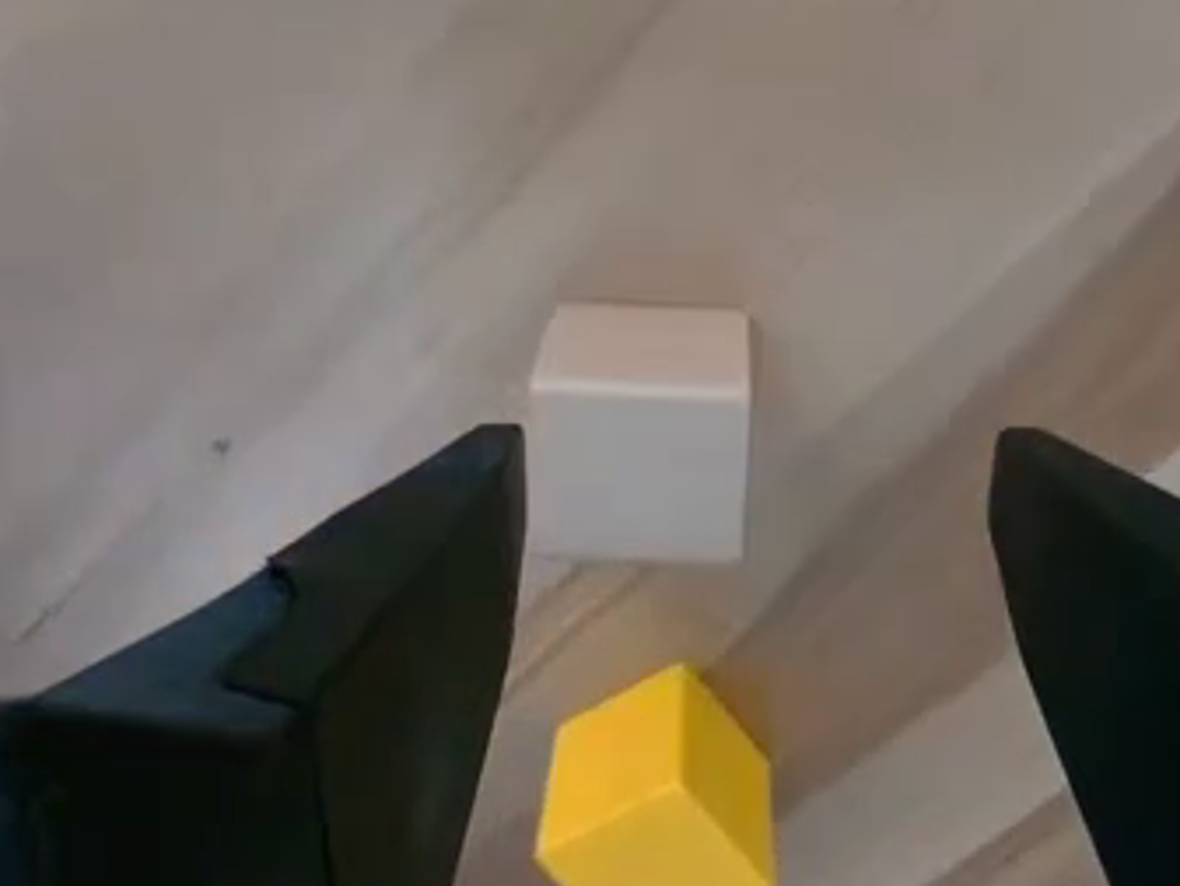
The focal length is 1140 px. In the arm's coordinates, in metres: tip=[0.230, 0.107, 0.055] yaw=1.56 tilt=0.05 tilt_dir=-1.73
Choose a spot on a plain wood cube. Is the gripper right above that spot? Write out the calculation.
Plain wood cube: pixel (639, 435)
Where the gripper would land: (765, 257)
Gap right in the image: about -0.018 m
Gap up in the image: about -0.017 m
Image right, in the arm's axes = (cos(yaw), sin(yaw)) = (cos(1.56), sin(1.56)) = (0.011, 1.000)
Image up, in the arm's axes = (-sin(yaw), cos(yaw)) = (-1.000, 0.011)
Move = gap right * image right + gap up * image up = -0.018 * (0.011, 1.000) + (-0.017) * (-1.000, 0.011) = (0.017, -0.018) m
New position = tip + move = (0.230, 0.107) + (0.017, -0.018) = (0.247, 0.089) m
Length of the move = sqrt(0.017^2 + (-0.018)^2) = 0.025 m
Lined up (within 0.02 m)? 0.025 >= 0.02, so no
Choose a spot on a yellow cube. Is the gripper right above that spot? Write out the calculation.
Yellow cube: pixel (660, 786)
Where the gripper would land: (765, 257)
Gap right in the image: about -0.016 m
Gap up in the image: about -0.079 m
Image right, in the arm's axes = (cos(yaw), sin(yaw)) = (cos(1.56), sin(1.56)) = (0.011, 1.000)
Image up, in the arm's axes = (-sin(yaw), cos(yaw)) = (-1.000, 0.011)
Move = gap right * image right + gap up * image up = -0.016 * (0.011, 1.000) + (-0.079) * (-1.000, 0.011) = (0.079, -0.017) m
New position = tip + move = (0.230, 0.107) + (0.079, -0.017) = (0.309, 0.090) m
Length of the move = sqrt(0.079^2 + (-0.017)^2) = 0.081 m
Lined up (within 0.02 m)? 0.081 >= 0.02, so no
